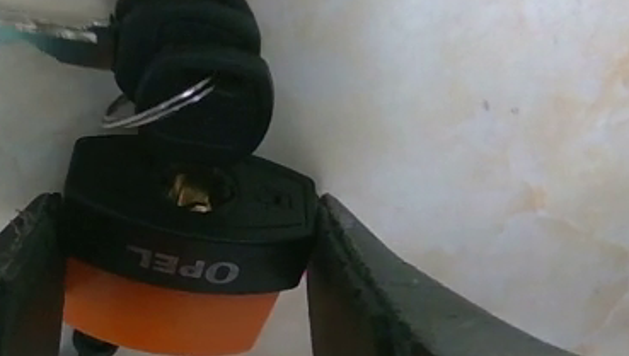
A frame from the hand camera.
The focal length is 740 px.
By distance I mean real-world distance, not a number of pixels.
[request] How distant is the spot at pixel <505, 137> from the spot at pixel <84, 104>? Roughly is fine.
[reply] approx. 81 mm
[request] Need the closer of the spot at pixel <249, 220> and the spot at pixel <430, 159> to the camera.
[reply] the spot at pixel <249, 220>
[request] How far apart are the spot at pixel <249, 220> and the spot at pixel <430, 159> in real space, point to point? Roughly is fine.
[reply] approx. 42 mm
[request] Looking at this photo, what's the depth of the spot at pixel <84, 104>? Roughly is fine.
[reply] approx. 133 mm
[request] What depth does the camera see the spot at pixel <278, 314> at? Roughly is fine.
[reply] approx. 178 mm
[request] How far is the spot at pixel <486, 178> from where the picture was taken? Roughly is fine.
[reply] approx. 156 mm
[request] Work out how far the spot at pixel <570, 135> is from the camera's viewpoint. Roughly is fine.
[reply] approx. 151 mm
[request] What depth would a depth sensor at the camera report for the spot at pixel <505, 137>? Roughly is fine.
[reply] approx. 150 mm
